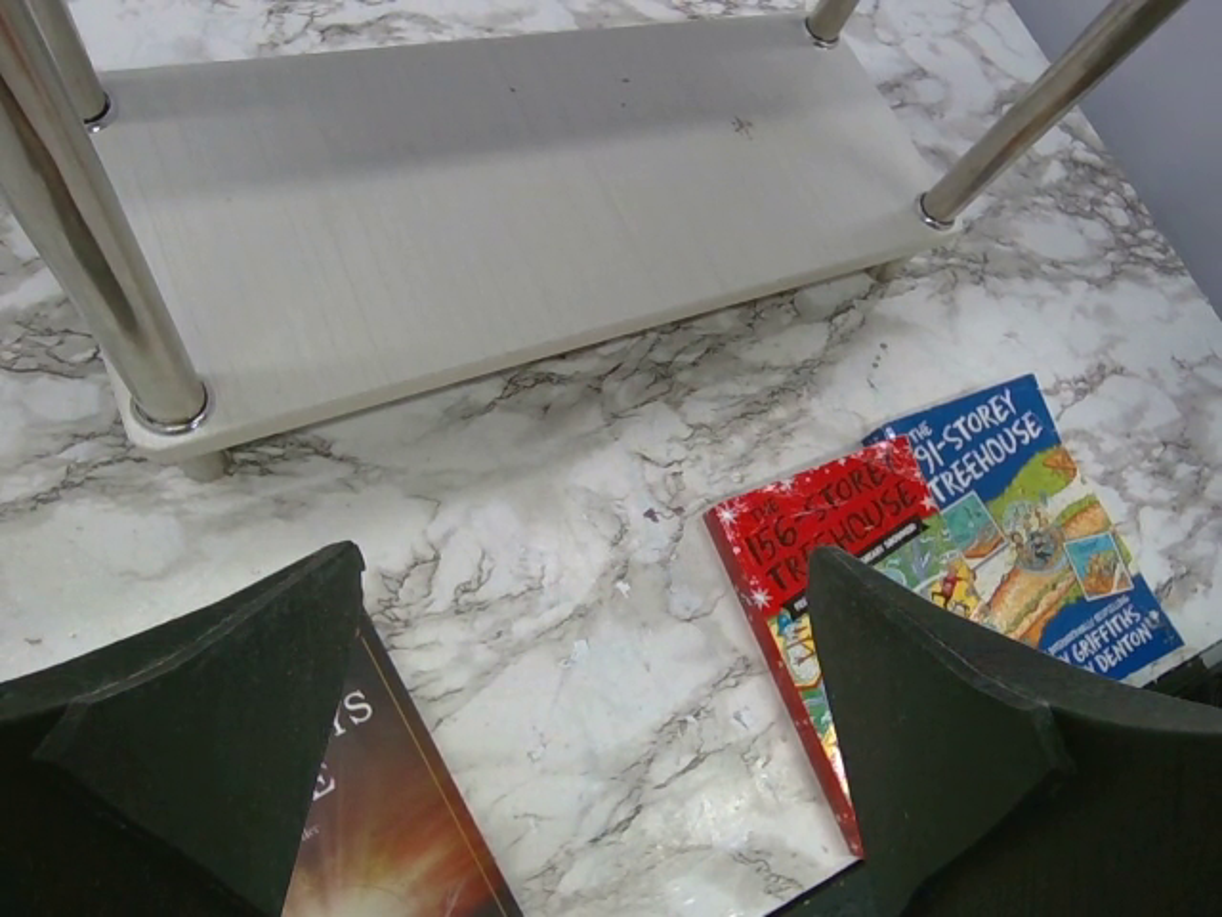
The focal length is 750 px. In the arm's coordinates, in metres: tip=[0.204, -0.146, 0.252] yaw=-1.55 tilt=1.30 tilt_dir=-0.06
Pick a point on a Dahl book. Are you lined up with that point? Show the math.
Dahl book: at (392, 845)
Where the gripper would land if lowered straight down: (462, 699)
Offset right in the image ~ -0.026 m
Offset up in the image ~ -0.062 m
Image right, in the arm's axes = (cos(yaw), sin(yaw)) = (cos(-1.55), sin(-1.55)) = (0.021, -1.000)
Image up, in the arm's axes = (-sin(yaw), cos(yaw)) = (1.000, 0.021)
Move = offset right * image right + offset up * image up = -0.026 * (0.021, -1.000) + (-0.062) * (1.000, 0.021) = (-0.063, 0.025) m
Goal = tip + move = (0.204, -0.146) + (-0.063, 0.025) = (0.141, -0.121) m
Length of the move = sqrt((-0.063)**2 + 0.025**2) = 0.068 m
Lined up (within 0.02 m)? 0.068 >= 0.02, so no
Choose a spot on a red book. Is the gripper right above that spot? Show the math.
Red book: at (867, 505)
Where the gripper would land if lowered straight down: (462, 699)
Offset right in the image ~ 0.223 m
Offset up in the image ~ 0.112 m
Image right, in the arm's axes = (cos(yaw), sin(yaw)) = (cos(-1.55), sin(-1.55)) = (0.021, -1.000)
Image up, in the arm's axes = (-sin(yaw), cos(yaw)) = (1.000, 0.021)
Move = offset right * image right + offset up * image up = 0.223 * (0.021, -1.000) + 0.112 * (1.000, 0.021) = (0.117, -0.221) m
Goal = tip + move = (0.204, -0.146) + (0.117, -0.221) = (0.321, -0.367) m
Length of the move = sqrt(0.117**2 + (-0.221)**2) = 0.250 m
Lined up (within 0.02 m)? 0.250 >= 0.02, so no
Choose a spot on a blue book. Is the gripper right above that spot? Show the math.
Blue book: at (1033, 562)
Where the gripper would land if lowered straight down: (462, 699)
Offset right in the image ~ 0.343 m
Offset up in the image ~ 0.088 m
Image right, in the arm's axes = (cos(yaw), sin(yaw)) = (cos(-1.55), sin(-1.55)) = (0.021, -1.000)
Image up, in the arm's axes = (-sin(yaw), cos(yaw)) = (1.000, 0.021)
Move = offset right * image right + offset up * image up = 0.343 * (0.021, -1.000) + 0.088 * (1.000, 0.021) = (0.095, -0.341) m
Goal = tip + move = (0.204, -0.146) + (0.095, -0.341) = (0.299, -0.487) m
Length of the move = sqrt(0.095**2 + (-0.341)**2) = 0.354 m
Lined up (within 0.02 m)? 0.354 >= 0.02, so no
